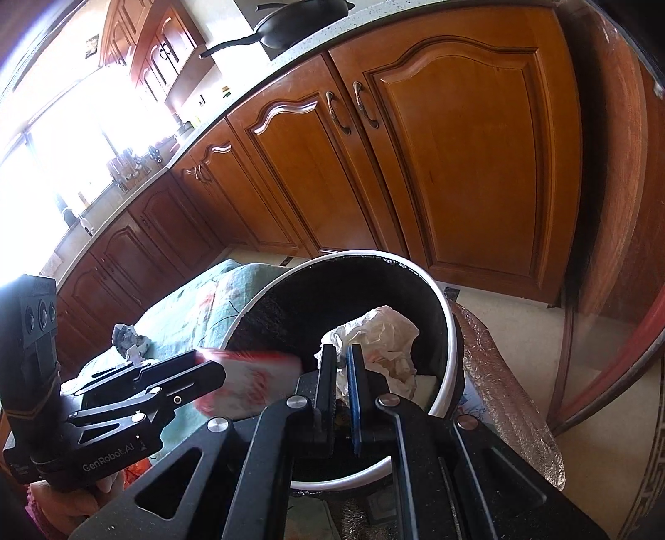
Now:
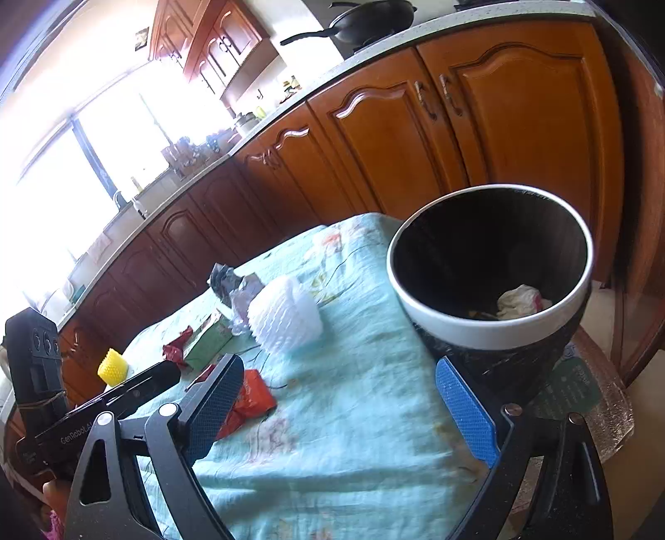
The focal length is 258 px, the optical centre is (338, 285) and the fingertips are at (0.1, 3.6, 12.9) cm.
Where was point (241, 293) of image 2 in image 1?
[135, 349]
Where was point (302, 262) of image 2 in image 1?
[183, 324]
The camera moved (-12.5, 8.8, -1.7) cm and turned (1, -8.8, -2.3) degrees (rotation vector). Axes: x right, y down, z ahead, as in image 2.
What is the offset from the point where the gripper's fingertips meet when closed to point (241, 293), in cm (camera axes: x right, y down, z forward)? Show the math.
In image 1: (135, 349)
Lens distortion: too large to triangulate
Estimated depth ~ 28.2 cm
Right of the camera ~ -11.2 cm
Down from the camera ~ 0.9 cm
From the fingertips = (right, down, depth) - fingertips = (-11.2, 0.9, 28.2) - (0.1, 3.6, 12.9) = (-11.3, -2.7, 15.3) cm
If I closed now, would that point be between the fingertips? no
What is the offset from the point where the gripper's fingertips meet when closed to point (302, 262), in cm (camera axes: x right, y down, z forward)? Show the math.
In image 1: (183, 324)
Lens distortion: too large to triangulate
Estimated depth ~ 37.3 cm
Right of the camera = (x - centre x) * depth / focal length = (302 - 338) * 37.3 / 258 = -5.2 cm
Down from the camera = (y - centre y) * depth / focal length = (262 - 285) * 37.3 / 258 = -3.3 cm
From the fingertips = (right, down, depth) - fingertips = (-5.2, -3.3, 37.3) - (0.1, 3.6, 12.9) = (-5.3, -6.9, 24.4) cm
If I closed now, would that point be between the fingertips? no
